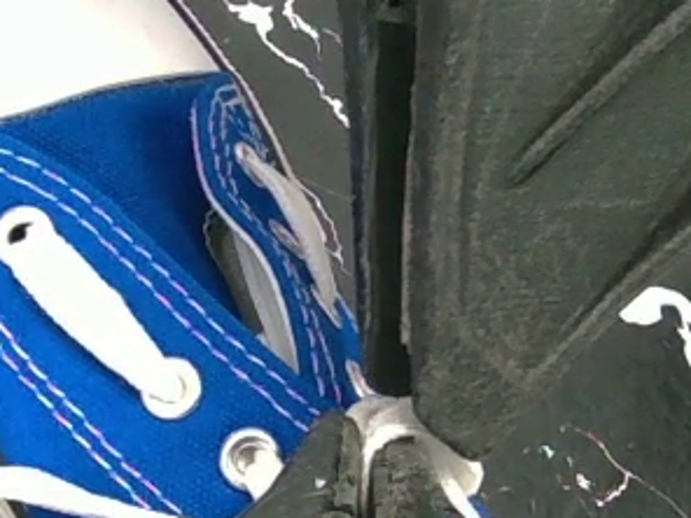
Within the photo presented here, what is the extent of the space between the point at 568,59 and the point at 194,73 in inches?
3.71

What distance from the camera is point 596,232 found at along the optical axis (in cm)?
12.4

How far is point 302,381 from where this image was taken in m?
0.16

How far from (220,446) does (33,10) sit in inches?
3.26

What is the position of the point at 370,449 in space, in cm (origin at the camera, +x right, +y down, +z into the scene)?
(0.3, 2.5, 13.3)

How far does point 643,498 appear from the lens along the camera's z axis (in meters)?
0.27

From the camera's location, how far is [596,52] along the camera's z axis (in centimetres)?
11.9

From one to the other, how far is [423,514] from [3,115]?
101 mm

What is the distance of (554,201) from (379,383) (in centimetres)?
3.9

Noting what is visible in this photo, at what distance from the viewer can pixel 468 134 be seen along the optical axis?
0.12 meters

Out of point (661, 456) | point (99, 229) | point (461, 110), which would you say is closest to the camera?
point (461, 110)

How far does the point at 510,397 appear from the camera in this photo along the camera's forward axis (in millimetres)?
124

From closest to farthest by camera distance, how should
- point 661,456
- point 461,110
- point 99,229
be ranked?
1. point 461,110
2. point 99,229
3. point 661,456

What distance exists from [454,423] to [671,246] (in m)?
0.04

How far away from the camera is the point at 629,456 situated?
0.27 metres

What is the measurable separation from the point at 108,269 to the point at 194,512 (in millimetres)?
40

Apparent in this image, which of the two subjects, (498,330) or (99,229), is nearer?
(498,330)

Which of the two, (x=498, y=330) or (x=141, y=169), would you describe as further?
(x=141, y=169)

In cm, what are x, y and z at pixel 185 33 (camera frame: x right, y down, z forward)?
(-3.1, -4.4, 20.1)

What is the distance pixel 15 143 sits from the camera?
162 millimetres

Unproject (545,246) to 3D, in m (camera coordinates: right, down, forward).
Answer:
(0.024, -0.001, 0.122)

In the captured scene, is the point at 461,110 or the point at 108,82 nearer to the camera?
the point at 461,110

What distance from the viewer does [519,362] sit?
12.4 cm
